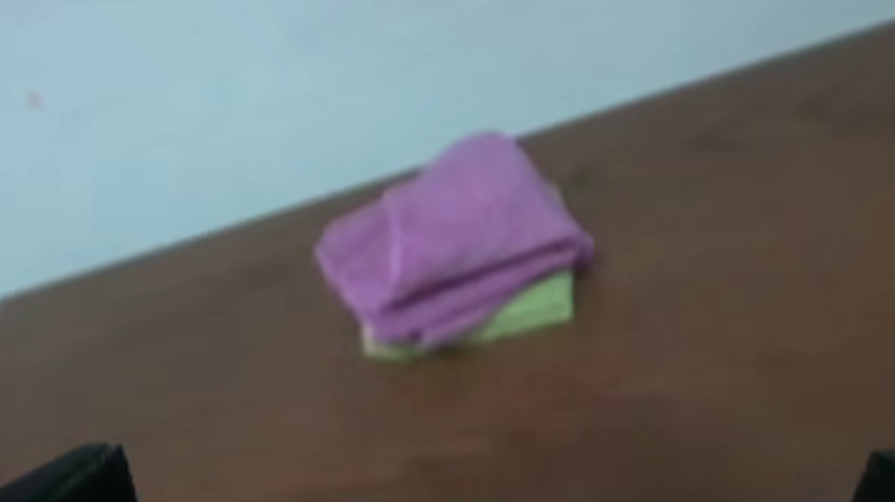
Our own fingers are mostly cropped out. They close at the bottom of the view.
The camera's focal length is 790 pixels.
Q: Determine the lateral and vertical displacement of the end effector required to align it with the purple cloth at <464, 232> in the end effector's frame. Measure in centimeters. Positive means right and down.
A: [-1.3, 15.9]
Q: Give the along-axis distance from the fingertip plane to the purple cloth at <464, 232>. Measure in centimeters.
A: 36.7
